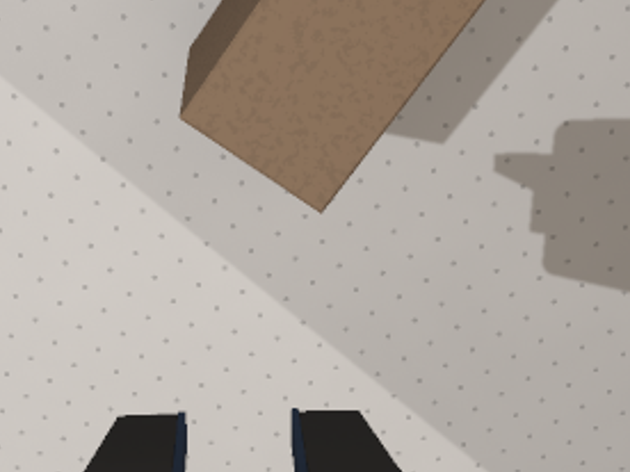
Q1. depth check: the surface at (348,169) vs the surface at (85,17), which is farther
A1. The surface at (85,17).

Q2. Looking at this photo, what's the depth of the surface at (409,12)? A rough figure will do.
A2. ~175 millimetres.

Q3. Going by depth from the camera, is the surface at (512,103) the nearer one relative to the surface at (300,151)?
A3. No.

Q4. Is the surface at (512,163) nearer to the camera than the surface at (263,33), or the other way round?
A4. The surface at (263,33).

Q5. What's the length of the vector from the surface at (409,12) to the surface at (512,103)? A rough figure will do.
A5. ~115 millimetres.

